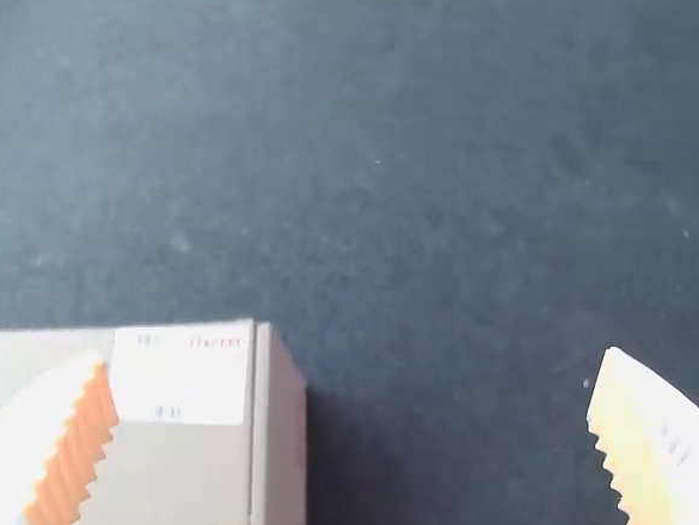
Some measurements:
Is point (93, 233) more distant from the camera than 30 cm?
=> yes
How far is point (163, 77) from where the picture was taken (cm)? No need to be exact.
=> 51 cm
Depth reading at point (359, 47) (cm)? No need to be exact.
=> 50 cm
